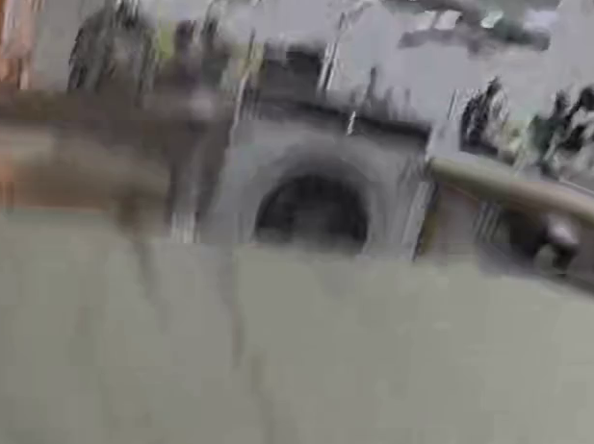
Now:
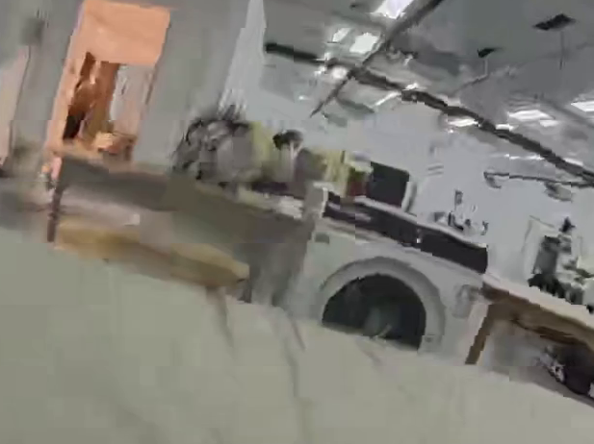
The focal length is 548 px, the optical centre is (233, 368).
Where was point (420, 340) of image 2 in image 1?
[364, 238]
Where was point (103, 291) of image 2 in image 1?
out of view
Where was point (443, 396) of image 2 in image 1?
[407, 316]
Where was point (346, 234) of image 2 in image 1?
[269, 132]
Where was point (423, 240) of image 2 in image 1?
[354, 130]
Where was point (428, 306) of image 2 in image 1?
[369, 200]
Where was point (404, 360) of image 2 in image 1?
[356, 275]
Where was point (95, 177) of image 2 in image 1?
out of view
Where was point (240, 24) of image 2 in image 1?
out of view
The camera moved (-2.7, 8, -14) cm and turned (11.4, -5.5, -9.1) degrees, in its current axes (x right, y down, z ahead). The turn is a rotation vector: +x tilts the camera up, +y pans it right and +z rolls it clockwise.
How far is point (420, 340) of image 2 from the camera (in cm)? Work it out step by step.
In image 1: (364, 238)
Lens distortion: too large to triangulate
Depth by eye ≈ 179.9 cm
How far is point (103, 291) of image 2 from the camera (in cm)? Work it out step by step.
In image 1: out of view, so can't triangulate
Depth by eye ≈ 94.4 cm
